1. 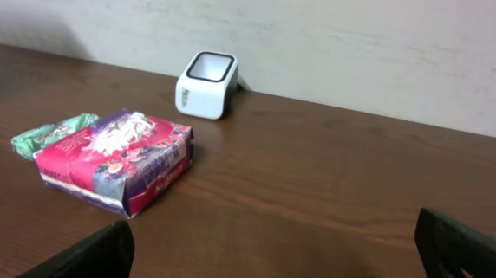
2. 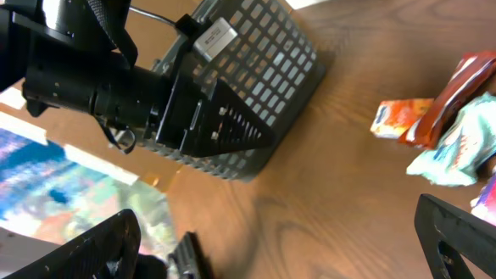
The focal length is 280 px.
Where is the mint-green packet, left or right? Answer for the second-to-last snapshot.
Left.

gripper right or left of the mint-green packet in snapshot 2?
Left.

